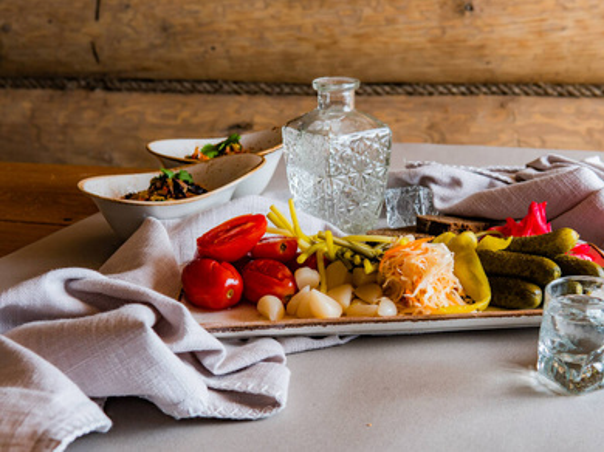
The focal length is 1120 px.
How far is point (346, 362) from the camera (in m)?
0.64
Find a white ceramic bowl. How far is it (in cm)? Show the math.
Pixel: (140, 211)
Edges: (98, 206), (265, 163)
Size in pixels = √((265 − 98)² + (206 − 163)²) = 172 px
Real size ≈ 12.7 cm
Distance from the camera = focal length × real size ÷ size in pixels = 1120 × 12.7 ÷ 172 = 82.7 cm
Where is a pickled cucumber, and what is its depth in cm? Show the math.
Pixel: (519, 267)
Edges: (479, 257), (561, 273)
Size in pixels = √((561 − 479)² + (273 − 257)²) = 84 px
Real size ≈ 5.0 cm
Distance from the camera = focal length × real size ÷ size in pixels = 1120 × 5.0 ÷ 84 = 66.7 cm
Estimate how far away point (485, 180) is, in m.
0.91
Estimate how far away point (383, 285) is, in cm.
68.3
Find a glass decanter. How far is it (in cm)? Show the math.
Pixel: (338, 158)
Edges: (327, 78), (349, 232)
Size in pixels = √((349 − 327)² + (232 − 78)²) = 156 px
Real size ≈ 11.7 cm
Distance from the camera = focal length × real size ÷ size in pixels = 1120 × 11.7 ÷ 156 = 84.0 cm
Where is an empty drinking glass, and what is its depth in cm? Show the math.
Pixel: (583, 335)
Edges: (576, 393), (587, 277)
Size in pixels = √((587 − 576)² + (393 − 277)²) = 117 px
Real size ≈ 6.3 cm
Distance from the camera = focal length × real size ÷ size in pixels = 1120 × 6.3 ÷ 117 = 60.3 cm
